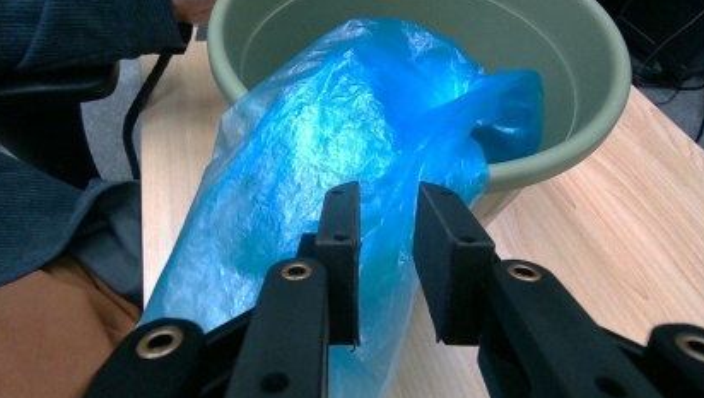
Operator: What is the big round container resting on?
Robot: The green bucket is resting on a light wood-grain tabletop.
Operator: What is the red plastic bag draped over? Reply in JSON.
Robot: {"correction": "the plastic bag is blue, not red", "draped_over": "the rim of a green bucket"}
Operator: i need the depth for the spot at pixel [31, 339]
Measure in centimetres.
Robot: About 28.0 centimetres.
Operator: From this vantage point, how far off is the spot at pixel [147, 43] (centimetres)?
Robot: Around 34.1 centimetres.
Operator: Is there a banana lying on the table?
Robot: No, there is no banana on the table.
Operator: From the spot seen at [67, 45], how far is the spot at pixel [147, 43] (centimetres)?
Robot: About 6.4 centimetres.
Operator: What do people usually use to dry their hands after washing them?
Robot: A towel
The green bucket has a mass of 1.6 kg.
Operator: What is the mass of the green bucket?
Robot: 1.6 kg
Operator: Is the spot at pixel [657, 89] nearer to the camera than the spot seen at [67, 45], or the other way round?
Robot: Looks like the spot seen at [67, 45].
